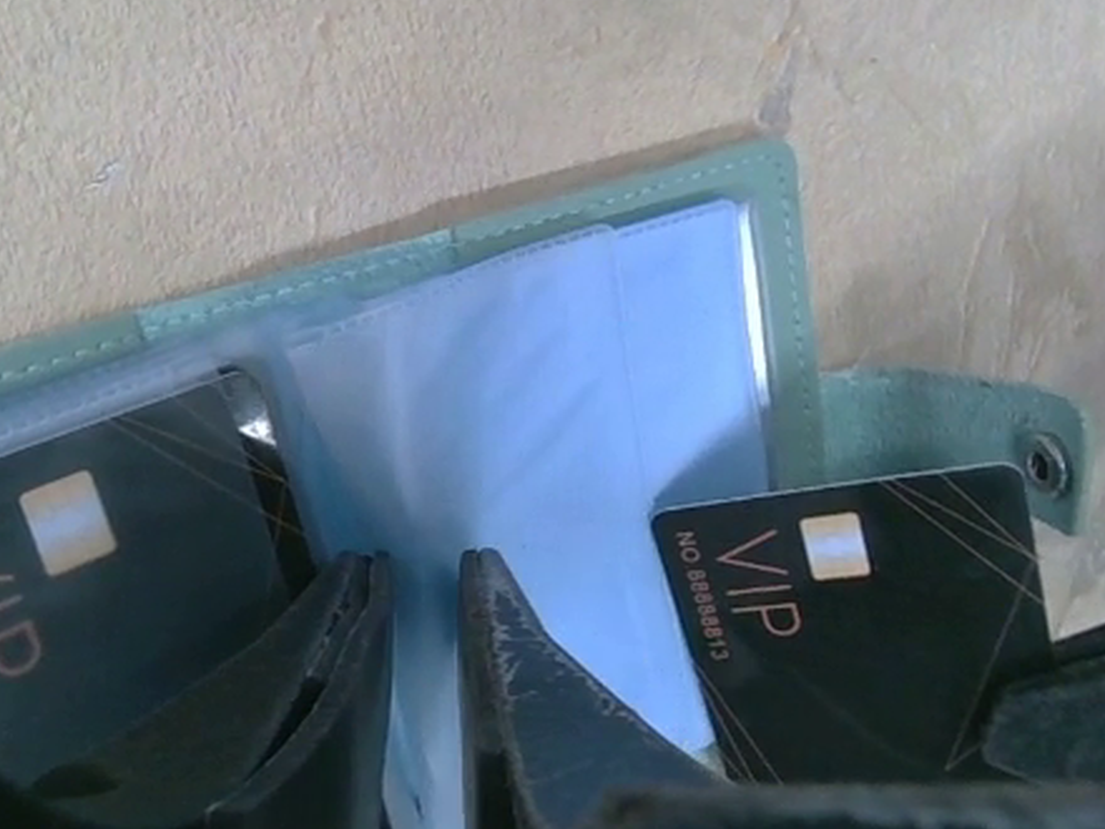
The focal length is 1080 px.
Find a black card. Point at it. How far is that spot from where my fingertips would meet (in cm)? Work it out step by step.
Where the fingertips would meet: pixel (421, 575), depth ≈ 14.8 cm
Black card: pixel (857, 589), depth ≈ 16.4 cm
Ahead = object depth − fingertip depth = 16.4 − 14.8 = 1.6 cm
Right of the fingertips ≈ 6.6 cm
Down from the fingertips ≈ 0.5 cm
Total distance = √(ahead² + right² + down²) = √(1.6² + 6.6² + 0.5²) = 6.8 cm
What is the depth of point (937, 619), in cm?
16.2
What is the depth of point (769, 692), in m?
0.17
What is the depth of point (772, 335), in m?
0.18
